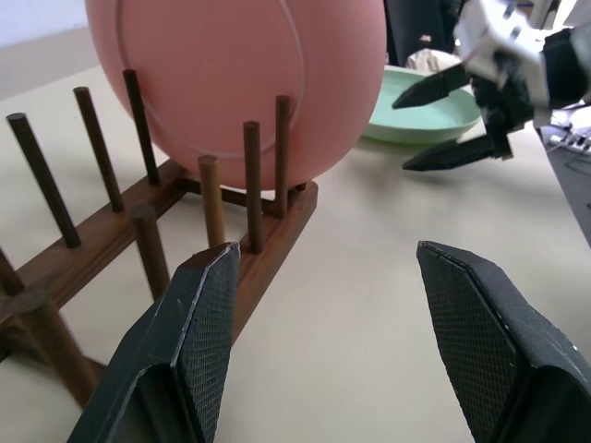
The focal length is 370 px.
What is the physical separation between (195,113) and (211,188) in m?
0.099

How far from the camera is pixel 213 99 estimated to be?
216mm

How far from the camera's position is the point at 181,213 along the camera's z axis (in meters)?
0.271

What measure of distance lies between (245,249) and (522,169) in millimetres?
283

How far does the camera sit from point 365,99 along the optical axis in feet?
0.661

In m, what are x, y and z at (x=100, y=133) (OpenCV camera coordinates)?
(-0.113, -0.053, 0.209)

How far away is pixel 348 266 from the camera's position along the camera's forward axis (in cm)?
23.3

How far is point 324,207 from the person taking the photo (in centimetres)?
28.5

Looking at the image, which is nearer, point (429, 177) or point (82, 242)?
point (82, 242)

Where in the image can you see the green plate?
[420, 114]

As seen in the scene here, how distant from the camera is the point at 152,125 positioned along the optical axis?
0.809 ft

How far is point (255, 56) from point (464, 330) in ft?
0.552

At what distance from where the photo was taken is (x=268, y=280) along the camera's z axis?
217 millimetres

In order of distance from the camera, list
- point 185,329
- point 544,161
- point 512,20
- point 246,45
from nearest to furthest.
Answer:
point 185,329 < point 246,45 < point 512,20 < point 544,161

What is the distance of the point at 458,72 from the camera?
1.061 ft

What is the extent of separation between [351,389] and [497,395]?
0.359 feet

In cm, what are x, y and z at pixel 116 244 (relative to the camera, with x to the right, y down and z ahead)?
(-11.4, 1.2, 23.2)

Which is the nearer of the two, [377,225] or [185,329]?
[185,329]
